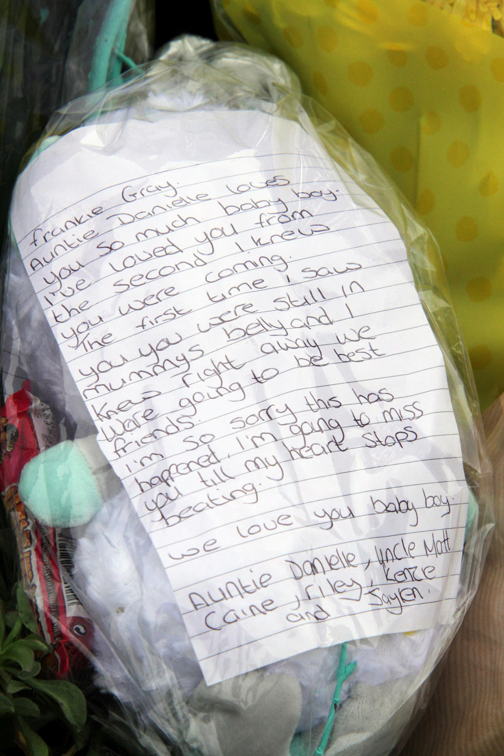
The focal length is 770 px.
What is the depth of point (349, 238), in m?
0.329
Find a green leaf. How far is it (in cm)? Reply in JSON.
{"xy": [64, 699], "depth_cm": 27.7}
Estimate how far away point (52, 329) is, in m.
0.311
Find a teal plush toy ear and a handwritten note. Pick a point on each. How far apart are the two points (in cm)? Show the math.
Teal plush toy ear: pixel (67, 483), depth ≈ 29.0 cm
Handwritten note: pixel (252, 379), depth ≈ 29.5 cm
Offset across the image ≈ 8.0 cm
Depth offset = 29.5 − 29.0 = 0.5 cm
Straight-line distance = √(offset across the image² + depth offset²) = √(8.0² + 0.5²) = 8.0 cm
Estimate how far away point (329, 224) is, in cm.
33.0
